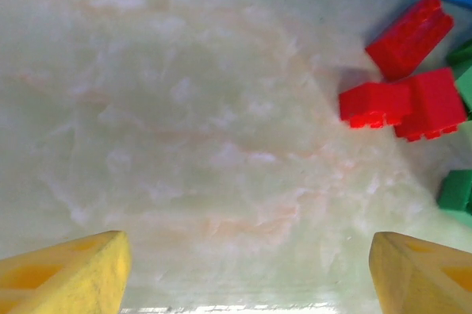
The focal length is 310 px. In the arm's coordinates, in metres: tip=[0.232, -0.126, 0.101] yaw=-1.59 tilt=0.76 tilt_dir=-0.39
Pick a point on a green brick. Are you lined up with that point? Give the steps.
Green brick: at (469, 198)
Going straight down, the gripper lands at: (200, 209)
Error right in the image ≈ 0.181 m
Error up in the image ≈ 0.006 m
Image right, in the arm's axes = (cos(yaw), sin(yaw)) = (cos(-1.59), sin(-1.59)) = (-0.019, -1.000)
Image up, in the arm's axes = (-sin(yaw), cos(yaw)) = (1.000, -0.019)
Move = error right × image right + error up × image up = 0.181 × (-0.019, -1.000) + 0.006 × (1.000, -0.019) = (0.003, -0.181) m
Target = tip + move = (0.232, -0.126) + (0.003, -0.181) = (0.235, -0.307) m
Length of the move = √(0.003² + (-0.181)²) = 0.181 m
Lined up (within 0.02 m)? 0.181 ≥ 0.02, so no
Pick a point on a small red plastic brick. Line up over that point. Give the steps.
Small red plastic brick: at (410, 39)
Going straight down, the gripper lands at: (200, 209)
Error right in the image ≈ 0.138 m
Error up in the image ≈ 0.116 m
Image right, in the arm's axes = (cos(yaw), sin(yaw)) = (cos(-1.59), sin(-1.59)) = (-0.019, -1.000)
Image up, in the arm's axes = (-sin(yaw), cos(yaw)) = (1.000, -0.019)
Move = error right × image right + error up × image up = 0.138 × (-0.019, -1.000) + 0.116 × (1.000, -0.019) = (0.113, -0.140) m
Target = tip + move = (0.232, -0.126) + (0.113, -0.140) = (0.345, -0.266) m
Length of the move = √(0.113² + (-0.140)²) = 0.180 m
Lined up to begin with (within 0.02 m)? 0.180 ≥ 0.02, so no
